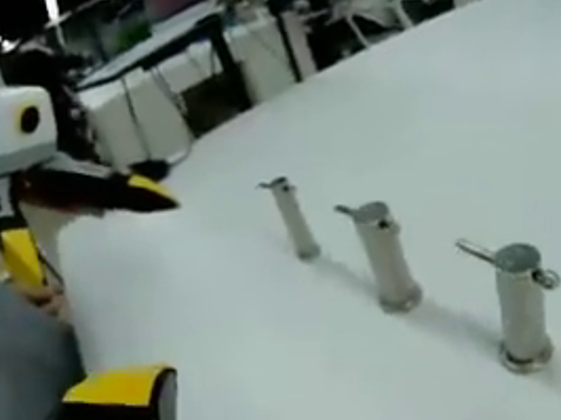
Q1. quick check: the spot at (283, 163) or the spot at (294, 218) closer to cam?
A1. The spot at (294, 218)

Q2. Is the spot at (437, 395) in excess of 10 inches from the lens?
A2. No

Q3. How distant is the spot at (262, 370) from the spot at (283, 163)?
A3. ~11.2 inches

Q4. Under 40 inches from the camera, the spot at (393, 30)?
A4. No

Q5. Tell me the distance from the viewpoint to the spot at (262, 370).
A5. ~9.8 inches

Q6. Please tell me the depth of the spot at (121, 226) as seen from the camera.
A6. ~20.6 inches

